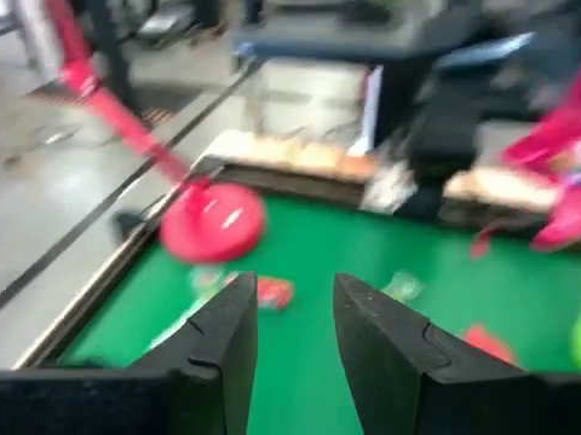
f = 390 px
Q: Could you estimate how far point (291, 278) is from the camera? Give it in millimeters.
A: 511 mm
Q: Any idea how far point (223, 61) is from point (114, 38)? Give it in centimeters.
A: 142.7 cm
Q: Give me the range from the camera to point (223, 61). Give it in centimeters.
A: 354.5 cm
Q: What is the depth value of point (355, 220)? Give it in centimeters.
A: 59.5 cm
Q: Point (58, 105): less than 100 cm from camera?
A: no
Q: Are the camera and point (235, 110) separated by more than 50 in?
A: yes
